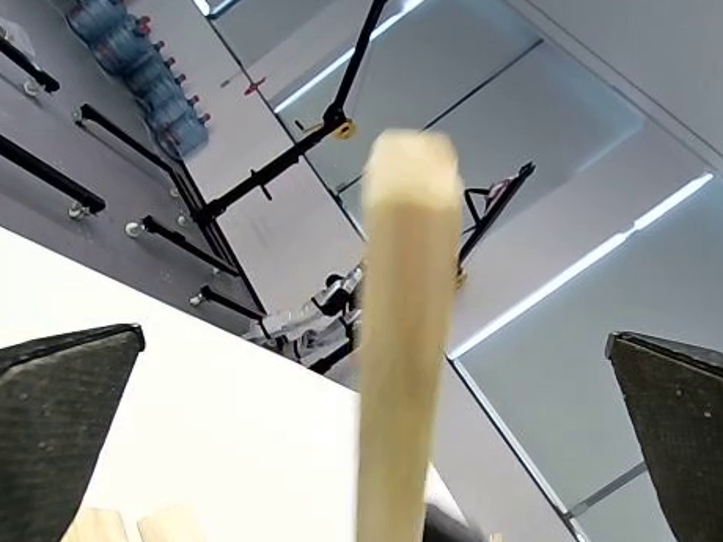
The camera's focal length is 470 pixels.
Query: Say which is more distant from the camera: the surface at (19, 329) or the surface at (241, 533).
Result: surface at (241, 533)
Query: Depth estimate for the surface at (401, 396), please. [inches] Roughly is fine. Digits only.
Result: 3
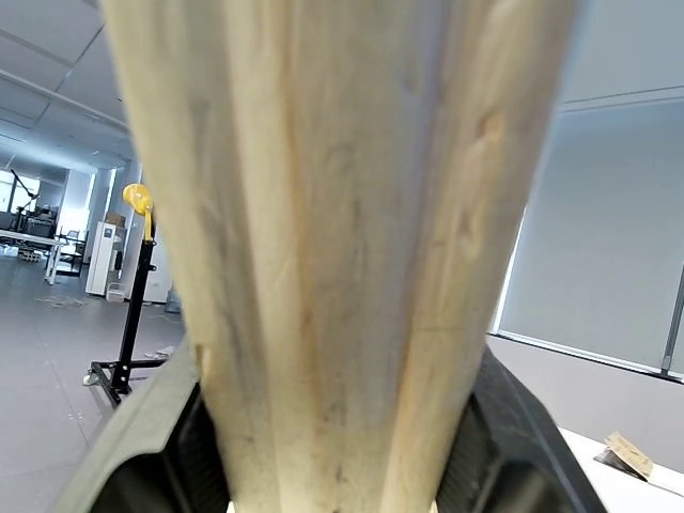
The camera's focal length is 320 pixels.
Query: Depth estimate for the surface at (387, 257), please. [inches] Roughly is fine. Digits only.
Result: 2
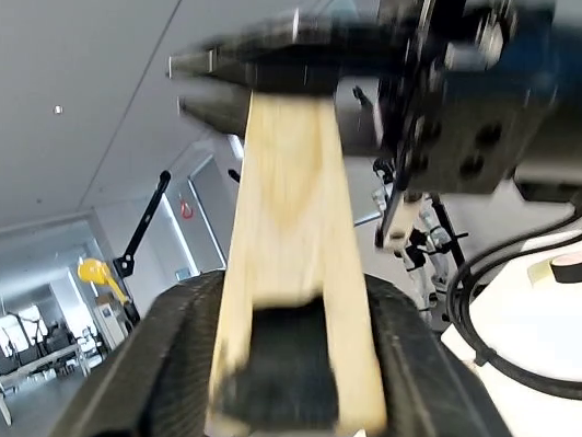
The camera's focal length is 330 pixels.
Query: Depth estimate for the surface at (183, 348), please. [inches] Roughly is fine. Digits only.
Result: 2
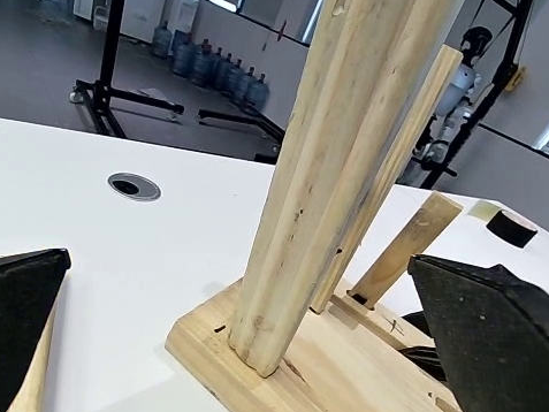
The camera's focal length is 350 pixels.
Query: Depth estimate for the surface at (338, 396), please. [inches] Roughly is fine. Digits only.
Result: 9
